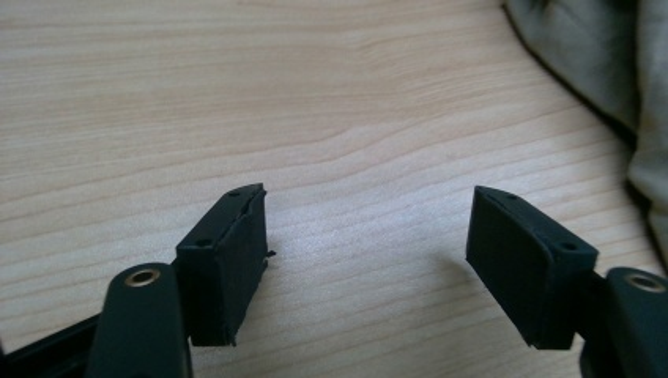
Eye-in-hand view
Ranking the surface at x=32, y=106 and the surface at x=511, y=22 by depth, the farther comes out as the surface at x=511, y=22.
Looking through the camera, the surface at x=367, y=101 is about 5.7 inches away.
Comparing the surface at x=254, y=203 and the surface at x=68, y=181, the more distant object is the surface at x=68, y=181.
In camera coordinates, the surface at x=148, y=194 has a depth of 4.6 inches.
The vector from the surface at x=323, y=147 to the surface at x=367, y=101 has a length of 1.2 inches.
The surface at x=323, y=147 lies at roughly 5.1 inches from the camera.
